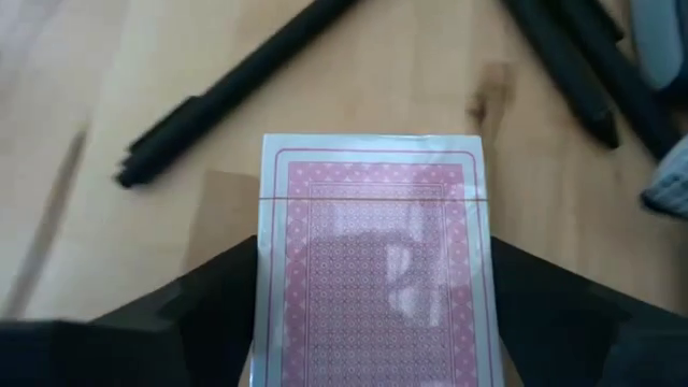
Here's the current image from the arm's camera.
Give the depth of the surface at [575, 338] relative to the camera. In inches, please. 2.6
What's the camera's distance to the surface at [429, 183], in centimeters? 9.8
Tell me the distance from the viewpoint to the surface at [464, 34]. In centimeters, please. 13.1
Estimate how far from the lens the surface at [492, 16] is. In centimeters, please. 13.3
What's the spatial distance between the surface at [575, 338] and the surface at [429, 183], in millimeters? 48
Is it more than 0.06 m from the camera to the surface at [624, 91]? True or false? true
